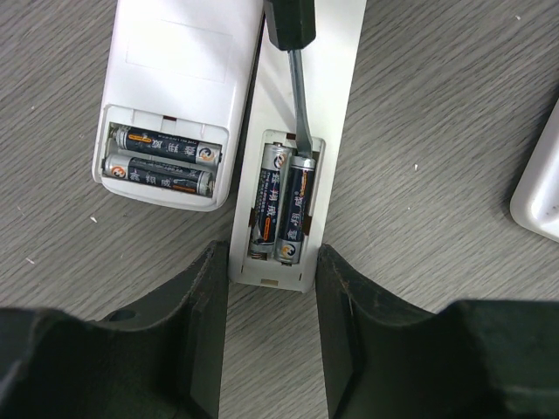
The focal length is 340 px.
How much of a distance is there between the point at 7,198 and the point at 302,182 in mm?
129

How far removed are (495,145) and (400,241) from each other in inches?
2.35

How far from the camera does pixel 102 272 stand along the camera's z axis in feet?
0.501

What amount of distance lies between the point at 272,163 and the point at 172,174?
4.0 centimetres

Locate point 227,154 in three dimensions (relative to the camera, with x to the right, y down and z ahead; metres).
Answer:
(-0.021, -0.022, 0.134)

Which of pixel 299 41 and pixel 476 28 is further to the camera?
pixel 476 28

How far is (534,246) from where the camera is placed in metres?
0.156

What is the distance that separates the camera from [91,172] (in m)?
0.148

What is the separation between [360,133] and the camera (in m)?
0.149

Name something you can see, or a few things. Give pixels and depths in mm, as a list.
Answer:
- wide remote (175, 78): 129 mm
- narrow remote (297, 157): 130 mm

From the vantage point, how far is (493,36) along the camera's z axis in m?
0.146

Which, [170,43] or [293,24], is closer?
[293,24]

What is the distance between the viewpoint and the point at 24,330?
0.033m

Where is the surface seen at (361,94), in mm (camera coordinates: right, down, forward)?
(35, -50, 148)

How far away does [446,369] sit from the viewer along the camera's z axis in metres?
0.031

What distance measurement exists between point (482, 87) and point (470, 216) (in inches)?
2.24

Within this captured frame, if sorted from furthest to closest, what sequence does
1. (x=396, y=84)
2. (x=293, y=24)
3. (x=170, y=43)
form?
(x=396, y=84) > (x=170, y=43) > (x=293, y=24)

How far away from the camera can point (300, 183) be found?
13.1 centimetres
